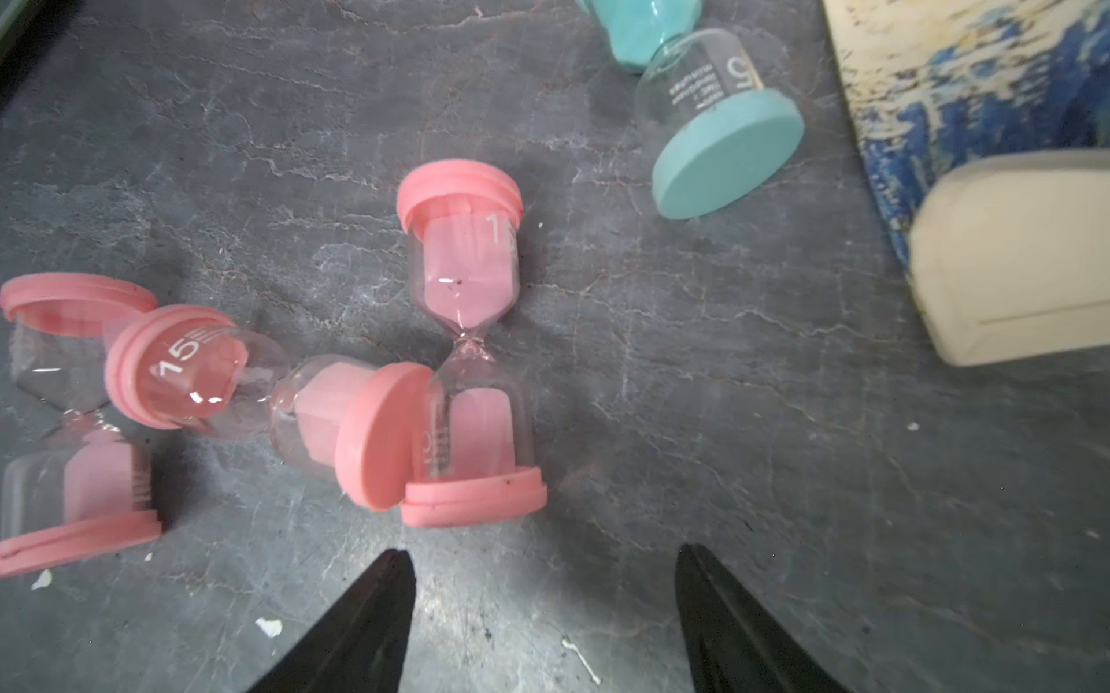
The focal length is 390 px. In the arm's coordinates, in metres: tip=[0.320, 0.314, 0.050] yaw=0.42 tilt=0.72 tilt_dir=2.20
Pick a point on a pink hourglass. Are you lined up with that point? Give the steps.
Pink hourglass: pixel (469, 341)
Where the gripper would land if it went straight down: (566, 534)
Error right in the picture: about -0.028 m
Error up in the picture: about 0.057 m
Picture right, in the arm's axes = (cos(yaw), sin(yaw)) = (cos(0.42), sin(0.42)) = (0.913, 0.408)
Picture up, in the arm's axes = (-sin(yaw), cos(yaw)) = (-0.408, 0.913)
Move = error right * picture right + error up * picture up = -0.028 * (0.913, 0.408) + 0.057 * (-0.408, 0.913) = (-0.049, 0.041) m
Target = tip + move = (0.320, 0.314) + (-0.049, 0.041) = (0.271, 0.355) m
Distance to move = sqrt((-0.049)^2 + 0.041^2) = 0.064 m
Lined up (within 0.02 m)? 0.064 >= 0.02, so no
